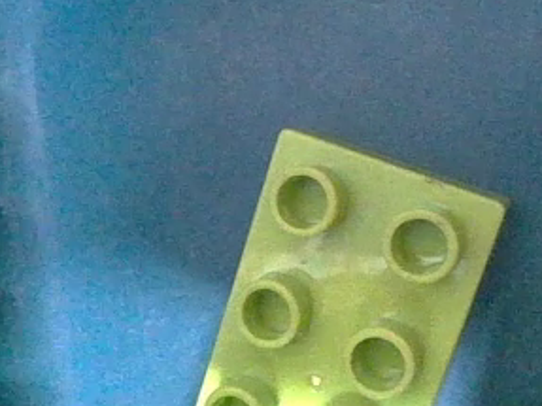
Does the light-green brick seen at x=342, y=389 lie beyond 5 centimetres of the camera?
Yes
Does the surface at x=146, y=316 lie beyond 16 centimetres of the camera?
No
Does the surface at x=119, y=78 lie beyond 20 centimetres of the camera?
No
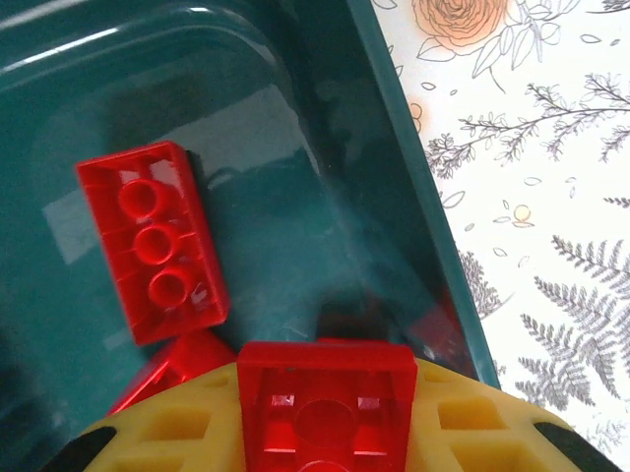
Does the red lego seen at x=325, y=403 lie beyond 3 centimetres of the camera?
Yes
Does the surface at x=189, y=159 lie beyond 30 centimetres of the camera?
No
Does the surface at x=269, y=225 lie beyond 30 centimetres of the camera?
No
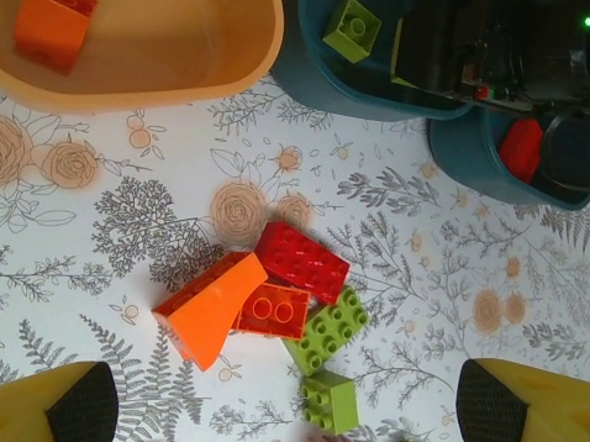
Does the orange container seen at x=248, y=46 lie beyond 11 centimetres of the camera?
Yes
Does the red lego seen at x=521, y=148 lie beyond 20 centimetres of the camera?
Yes
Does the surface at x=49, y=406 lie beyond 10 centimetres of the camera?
No
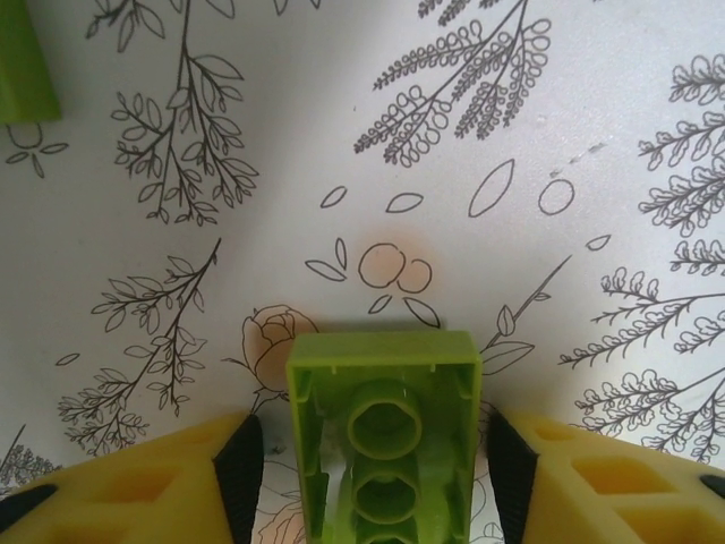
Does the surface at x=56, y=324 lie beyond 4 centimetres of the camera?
Yes
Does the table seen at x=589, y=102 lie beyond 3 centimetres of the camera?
Yes
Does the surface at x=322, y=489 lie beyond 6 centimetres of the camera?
Yes
